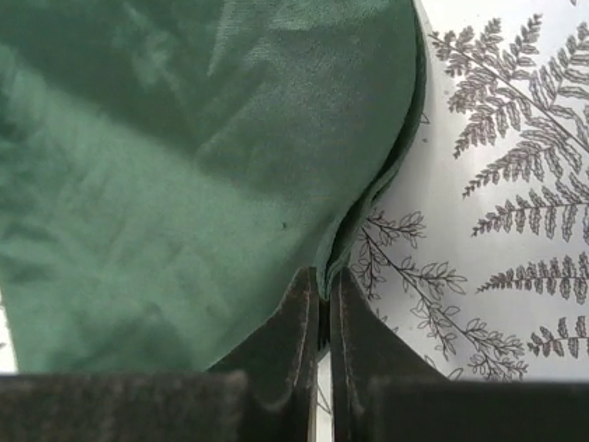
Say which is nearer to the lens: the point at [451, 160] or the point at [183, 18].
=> point at [451, 160]
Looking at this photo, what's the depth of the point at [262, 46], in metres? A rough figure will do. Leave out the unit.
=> 0.21
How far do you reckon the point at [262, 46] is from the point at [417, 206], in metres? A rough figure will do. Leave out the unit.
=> 0.08
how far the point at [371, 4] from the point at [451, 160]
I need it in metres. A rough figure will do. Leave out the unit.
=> 0.06
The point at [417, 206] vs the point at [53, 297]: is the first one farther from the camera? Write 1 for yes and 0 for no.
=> 0
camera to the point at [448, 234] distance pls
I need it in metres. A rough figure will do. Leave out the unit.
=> 0.17
